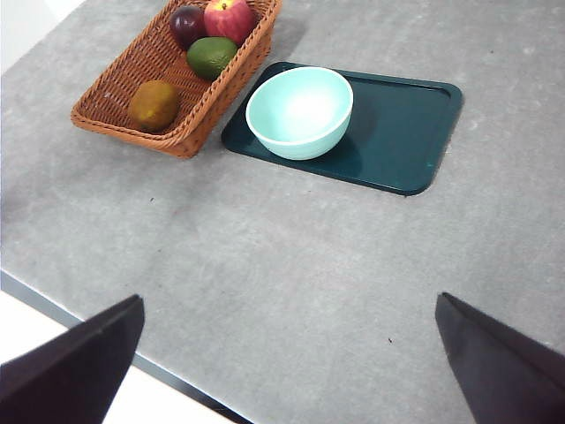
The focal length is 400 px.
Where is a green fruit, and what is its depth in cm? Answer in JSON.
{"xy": [211, 57], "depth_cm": 52.5}
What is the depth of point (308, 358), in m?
0.349
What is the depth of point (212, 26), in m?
0.548
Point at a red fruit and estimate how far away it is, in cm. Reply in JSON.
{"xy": [229, 18], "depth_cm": 53.6}
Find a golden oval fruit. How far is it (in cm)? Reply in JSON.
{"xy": [154, 104], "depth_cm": 50.3}
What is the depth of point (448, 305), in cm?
11.4
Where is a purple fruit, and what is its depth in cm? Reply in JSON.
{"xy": [187, 24], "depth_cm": 56.2}
